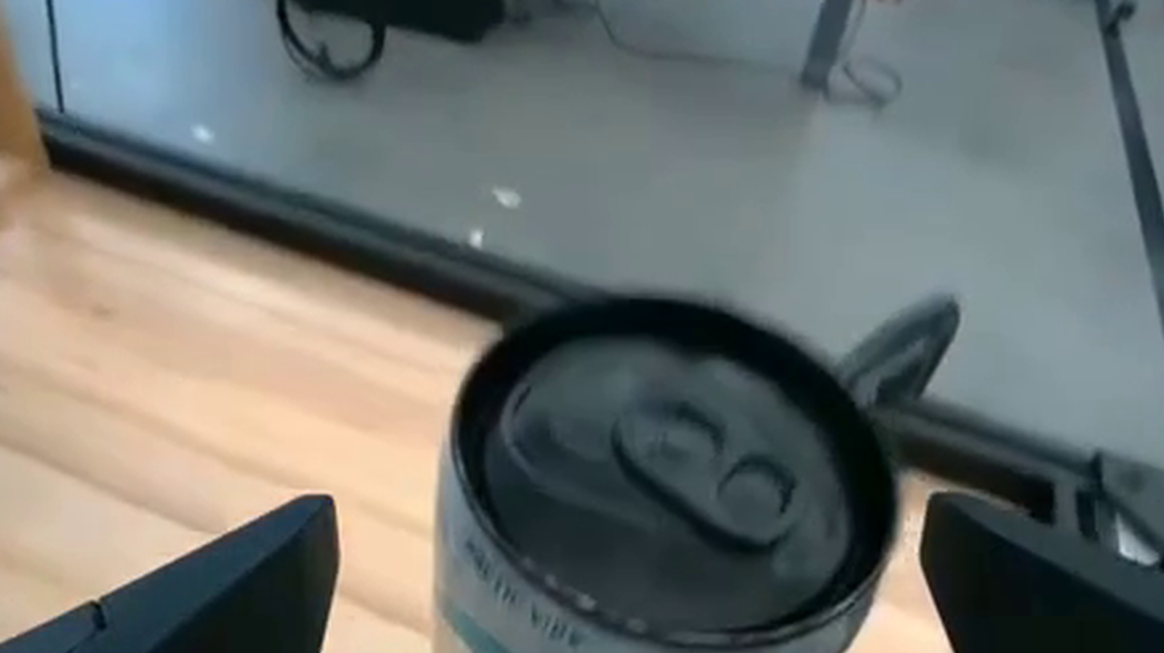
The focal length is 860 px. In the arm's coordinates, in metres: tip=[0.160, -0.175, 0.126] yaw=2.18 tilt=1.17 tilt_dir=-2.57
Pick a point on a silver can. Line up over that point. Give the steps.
Silver can: at (665, 545)
Going straight down, the gripper lands at: (639, 522)
Gap right in the image ≈ 0.000 m
Gap up in the image ≈ -0.012 m
Image right, in the arm's axes = (cos(yaw), sin(yaw)) = (cos(2.18), sin(2.18)) = (-0.572, 0.820)
Image up, in the arm's axes = (-sin(yaw), cos(yaw)) = (-0.820, -0.572)
Move = gap right · image right + gap up · image up = 0.000 · (-0.572, 0.820) + (-0.012) · (-0.820, -0.572) = (0.010, 0.007) m
Goal = tip + move = (0.160, -0.175) + (0.010, 0.007) = (0.170, -0.168) m
Distance to move = √(0.010² + 0.007²) = 0.012 m
Lined up already (within 0.02 m)? 0.012 < 0.02, so yes
